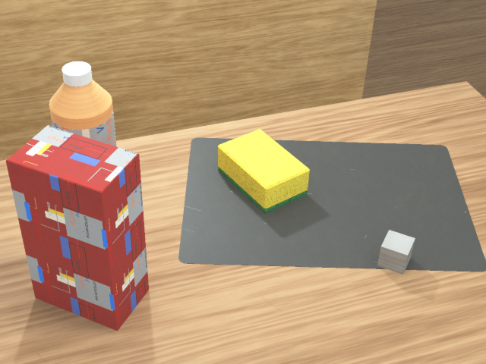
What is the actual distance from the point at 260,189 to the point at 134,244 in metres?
0.189

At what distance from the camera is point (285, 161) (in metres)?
0.835

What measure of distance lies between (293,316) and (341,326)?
0.150 feet

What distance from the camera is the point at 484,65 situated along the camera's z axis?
2664 millimetres

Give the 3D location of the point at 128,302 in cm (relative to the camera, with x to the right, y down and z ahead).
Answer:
(-10.6, 11.2, 69.4)

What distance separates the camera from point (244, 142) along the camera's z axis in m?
0.861

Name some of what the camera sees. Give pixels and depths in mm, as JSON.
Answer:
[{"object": "cube", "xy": [396, 252], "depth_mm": 744}]

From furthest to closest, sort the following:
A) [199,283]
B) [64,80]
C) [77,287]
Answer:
[64,80] → [199,283] → [77,287]

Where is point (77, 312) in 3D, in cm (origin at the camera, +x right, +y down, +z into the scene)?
(-15.4, 12.2, 69.9)

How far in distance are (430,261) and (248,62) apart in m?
0.606

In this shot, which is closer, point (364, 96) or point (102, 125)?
point (102, 125)

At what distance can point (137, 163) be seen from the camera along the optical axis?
24.68 inches

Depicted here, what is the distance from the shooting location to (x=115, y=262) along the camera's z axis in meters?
0.643

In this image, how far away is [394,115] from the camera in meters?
0.983

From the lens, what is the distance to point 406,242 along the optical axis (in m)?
0.754

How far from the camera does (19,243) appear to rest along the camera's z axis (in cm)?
77.6

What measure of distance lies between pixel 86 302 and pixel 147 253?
4.09 inches

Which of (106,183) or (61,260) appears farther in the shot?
(61,260)
